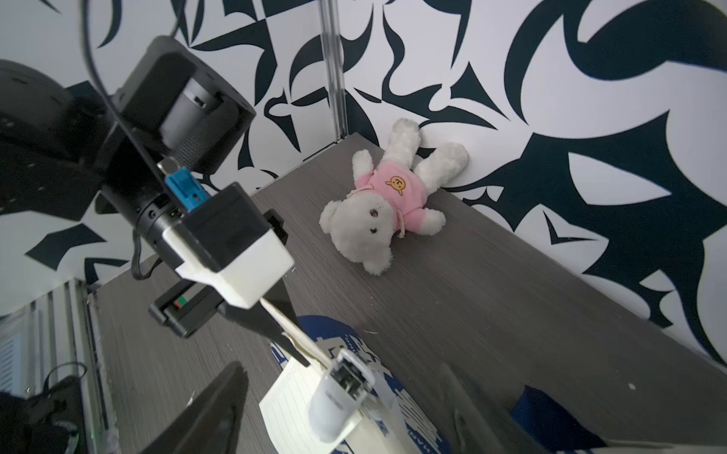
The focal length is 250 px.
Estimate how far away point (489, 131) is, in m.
0.458
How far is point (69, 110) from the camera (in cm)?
17.0
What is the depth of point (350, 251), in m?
0.456
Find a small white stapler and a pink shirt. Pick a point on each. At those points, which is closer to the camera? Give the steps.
Small white stapler: pixel (339, 393), depth ≈ 13.3 cm
Pink shirt: pixel (407, 198), depth ≈ 47.9 cm
Depths: 13.3 < 47.9
Answer: small white stapler
